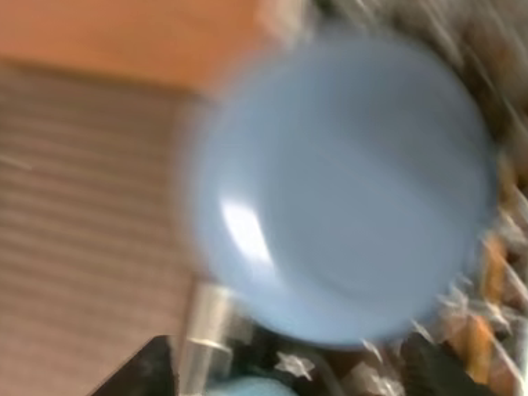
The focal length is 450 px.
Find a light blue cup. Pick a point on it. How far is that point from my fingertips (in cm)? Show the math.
Where the fingertips would meet: at (291, 373), depth ≈ 9.5 cm
Light blue cup: at (342, 191), depth ≈ 23.6 cm
Ahead = object depth - fingertip depth = 23.6 - 9.5 = 14.1 cm
Right of the fingertips ≈ 2.6 cm
Down from the fingertips ≈ -4.4 cm
Distance = sqrt(ahead^2 + right^2 + down^2) = sqrt(14.1^2 + 2.6^2 + (-4.4)^2) = 15.0 cm
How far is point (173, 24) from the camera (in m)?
0.423
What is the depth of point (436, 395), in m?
0.079
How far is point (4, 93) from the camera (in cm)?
43.9
